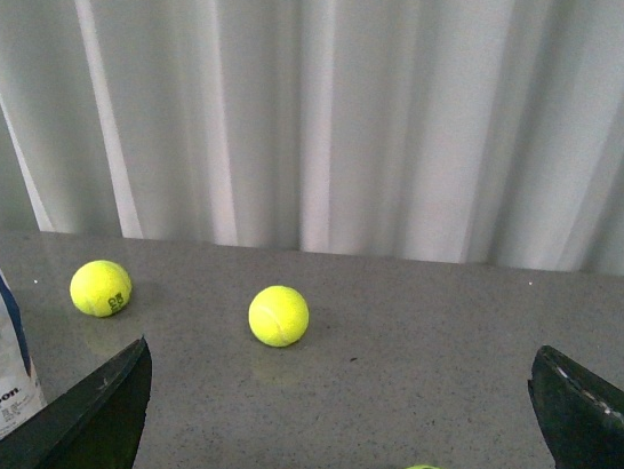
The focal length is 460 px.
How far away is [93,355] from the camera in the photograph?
19.63 inches

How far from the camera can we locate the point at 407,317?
578 millimetres

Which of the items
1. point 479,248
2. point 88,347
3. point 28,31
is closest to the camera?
point 88,347

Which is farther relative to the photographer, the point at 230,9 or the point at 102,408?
the point at 230,9

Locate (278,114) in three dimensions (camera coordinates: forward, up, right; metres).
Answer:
(0.655, 0.170, -0.048)

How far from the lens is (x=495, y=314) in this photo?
1.945 feet

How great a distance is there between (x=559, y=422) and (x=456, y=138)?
0.573 meters

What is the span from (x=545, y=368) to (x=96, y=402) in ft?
0.288

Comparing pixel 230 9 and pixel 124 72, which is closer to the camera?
pixel 230 9

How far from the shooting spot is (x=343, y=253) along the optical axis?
0.727 metres

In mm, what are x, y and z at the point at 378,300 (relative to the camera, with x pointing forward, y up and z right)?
(611, -88, 89)

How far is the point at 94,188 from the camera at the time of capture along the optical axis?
73.2 centimetres

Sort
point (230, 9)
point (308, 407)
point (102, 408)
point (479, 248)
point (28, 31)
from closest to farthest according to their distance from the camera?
point (102, 408), point (308, 407), point (230, 9), point (28, 31), point (479, 248)

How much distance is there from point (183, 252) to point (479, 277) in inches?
17.85

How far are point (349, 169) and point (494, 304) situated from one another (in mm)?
270

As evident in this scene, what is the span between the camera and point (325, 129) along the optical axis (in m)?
0.621

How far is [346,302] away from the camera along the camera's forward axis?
1.987ft

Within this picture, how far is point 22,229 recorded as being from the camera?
784 mm

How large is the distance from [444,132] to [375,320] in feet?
0.881

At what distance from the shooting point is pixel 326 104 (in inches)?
23.78

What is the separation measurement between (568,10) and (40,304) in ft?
2.448

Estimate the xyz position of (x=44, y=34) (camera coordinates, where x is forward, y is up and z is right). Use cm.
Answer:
(61.1, 27.1, -36.3)

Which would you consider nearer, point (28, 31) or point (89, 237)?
point (28, 31)
